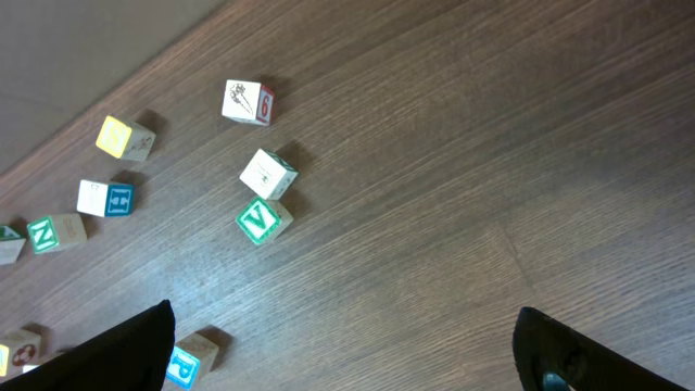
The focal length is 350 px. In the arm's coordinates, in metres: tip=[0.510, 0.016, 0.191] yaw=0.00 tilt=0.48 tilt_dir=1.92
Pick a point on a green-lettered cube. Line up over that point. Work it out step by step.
Green-lettered cube: pixel (264, 218)
Spot straight below the gripper: (388, 242)
Error right in the image ~ -0.096 m
Error up in the image ~ 0.020 m
Image right, in the arm's axes = (cos(yaw), sin(yaw)) = (cos(0.00), sin(0.00)) = (1.000, 0.000)
Image up, in the arm's axes = (-sin(yaw), cos(yaw)) = (0.000, 1.000)
Move = error right * image right + error up * image up = -0.096 * (1.000, 0.000) + 0.020 * (0.000, 1.000) = (-0.096, 0.020) m
Target = tip + move = (0.510, 0.016) + (-0.096, 0.020) = (0.414, 0.036) m
Length of the move = sqrt((-0.096)**2 + 0.020**2) = 0.098 m
Lined up before the move (within 0.02 m)? 0.098 >= 0.02, so no
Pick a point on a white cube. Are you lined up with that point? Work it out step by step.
White cube: pixel (250, 97)
Spot straight below the gripper: (388, 242)
Error right in the image ~ -0.108 m
Error up in the image ~ 0.117 m
Image right, in the arm's axes = (cos(yaw), sin(yaw)) = (cos(0.00), sin(0.00)) = (1.000, 0.000)
Image up, in the arm's axes = (-sin(yaw), cos(yaw)) = (0.000, 1.000)
Move = error right * image right + error up * image up = -0.108 * (1.000, 0.000) + 0.117 * (0.000, 1.000) = (-0.108, 0.117) m
Target = tip + move = (0.510, 0.016) + (-0.108, 0.117) = (0.402, 0.133) m
Length of the move = sqrt((-0.108)**2 + 0.117**2) = 0.159 m
Lined up (within 0.02 m)? 0.159 >= 0.02, so no
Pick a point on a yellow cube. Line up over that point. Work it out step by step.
Yellow cube: pixel (126, 139)
Spot straight below the gripper: (388, 242)
Error right in the image ~ -0.225 m
Error up in the image ~ 0.087 m
Image right, in the arm's axes = (cos(yaw), sin(yaw)) = (cos(0.00), sin(0.00)) = (1.000, 0.000)
Image up, in the arm's axes = (-sin(yaw), cos(yaw)) = (0.000, 1.000)
Move = error right * image right + error up * image up = -0.225 * (1.000, 0.000) + 0.087 * (0.000, 1.000) = (-0.225, 0.087) m
Target = tip + move = (0.510, 0.016) + (-0.225, 0.087) = (0.285, 0.103) m
Length of the move = sqrt((-0.225)**2 + 0.087**2) = 0.241 m
Lined up before the move (within 0.02 m)? 0.241 >= 0.02, so no
